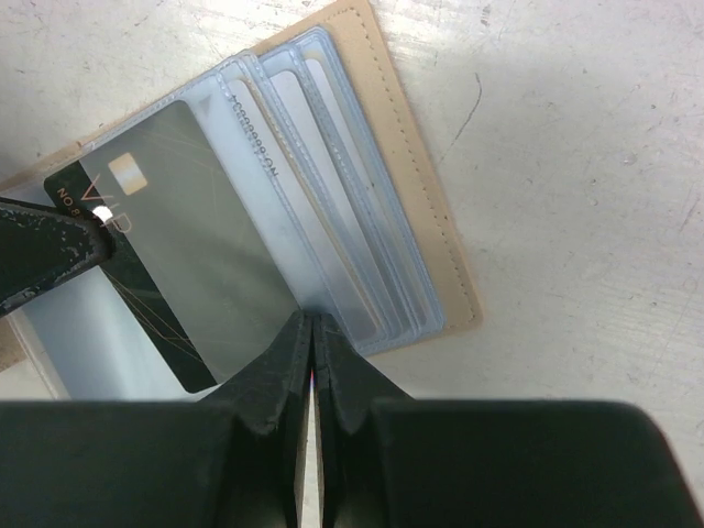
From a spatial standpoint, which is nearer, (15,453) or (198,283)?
(15,453)

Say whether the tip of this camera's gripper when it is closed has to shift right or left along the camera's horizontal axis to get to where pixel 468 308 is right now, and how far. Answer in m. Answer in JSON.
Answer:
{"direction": "right", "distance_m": 0.050}

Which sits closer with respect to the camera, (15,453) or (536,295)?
(15,453)

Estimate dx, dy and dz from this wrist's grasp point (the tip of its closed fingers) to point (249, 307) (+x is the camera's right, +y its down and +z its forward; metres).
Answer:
(-0.020, -0.004, 0.003)

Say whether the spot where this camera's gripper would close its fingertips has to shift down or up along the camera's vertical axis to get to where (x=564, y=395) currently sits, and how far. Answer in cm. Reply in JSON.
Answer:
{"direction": "down", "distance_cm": 2.6}

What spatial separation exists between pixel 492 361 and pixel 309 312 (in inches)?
2.48

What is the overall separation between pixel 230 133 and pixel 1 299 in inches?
3.17

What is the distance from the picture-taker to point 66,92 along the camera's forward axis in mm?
148

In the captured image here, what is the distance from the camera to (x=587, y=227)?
5.68 inches

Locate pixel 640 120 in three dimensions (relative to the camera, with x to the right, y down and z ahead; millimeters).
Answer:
(78, -39, 134)

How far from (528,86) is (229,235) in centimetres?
9.6

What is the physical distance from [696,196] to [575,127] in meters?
0.04

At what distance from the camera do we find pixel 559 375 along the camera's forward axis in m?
0.16

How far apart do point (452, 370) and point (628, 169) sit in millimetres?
80

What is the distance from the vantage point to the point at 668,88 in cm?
13.1

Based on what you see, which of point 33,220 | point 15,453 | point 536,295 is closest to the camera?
point 15,453

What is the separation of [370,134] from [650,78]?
0.247 ft

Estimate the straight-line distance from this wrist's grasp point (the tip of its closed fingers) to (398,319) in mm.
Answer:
28

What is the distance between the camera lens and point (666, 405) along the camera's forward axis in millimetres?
160

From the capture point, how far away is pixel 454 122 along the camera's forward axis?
0.456 feet

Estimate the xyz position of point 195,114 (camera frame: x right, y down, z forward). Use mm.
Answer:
(-45, -43, 133)

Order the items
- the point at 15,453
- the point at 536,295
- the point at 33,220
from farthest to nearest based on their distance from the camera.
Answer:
1. the point at 536,295
2. the point at 33,220
3. the point at 15,453

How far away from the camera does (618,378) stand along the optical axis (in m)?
0.16

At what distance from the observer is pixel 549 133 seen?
0.14 m

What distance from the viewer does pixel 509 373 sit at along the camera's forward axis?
0.16 m

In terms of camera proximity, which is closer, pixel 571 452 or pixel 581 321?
pixel 571 452

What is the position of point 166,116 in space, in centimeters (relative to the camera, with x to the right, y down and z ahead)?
(-5.4, -4.3, 13.5)
